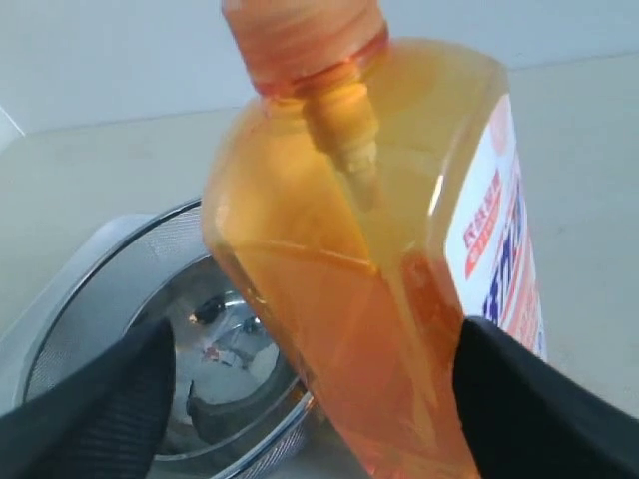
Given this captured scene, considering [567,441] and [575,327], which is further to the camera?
[575,327]

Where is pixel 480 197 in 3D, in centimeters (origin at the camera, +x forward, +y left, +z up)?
(11.4, -3.7, 0.5)

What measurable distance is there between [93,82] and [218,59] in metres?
0.245

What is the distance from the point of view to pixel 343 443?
0.913 ft

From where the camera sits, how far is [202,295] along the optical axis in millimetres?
315

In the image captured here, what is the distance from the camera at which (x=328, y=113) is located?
11.6 centimetres

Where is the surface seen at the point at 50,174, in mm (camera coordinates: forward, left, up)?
(744, 401, 68)

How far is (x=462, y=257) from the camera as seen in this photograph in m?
0.109

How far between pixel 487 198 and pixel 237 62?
1.746 feet

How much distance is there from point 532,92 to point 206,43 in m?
0.372

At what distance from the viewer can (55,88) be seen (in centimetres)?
78.0

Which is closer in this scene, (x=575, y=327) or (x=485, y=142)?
(x=485, y=142)

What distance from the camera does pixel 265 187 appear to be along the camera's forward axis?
0.425 feet

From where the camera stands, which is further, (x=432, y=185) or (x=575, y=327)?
(x=575, y=327)

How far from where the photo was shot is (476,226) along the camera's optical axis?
0.372 ft

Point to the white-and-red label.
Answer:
(499, 250)

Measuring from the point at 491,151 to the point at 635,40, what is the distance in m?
0.403

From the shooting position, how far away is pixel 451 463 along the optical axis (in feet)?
0.534
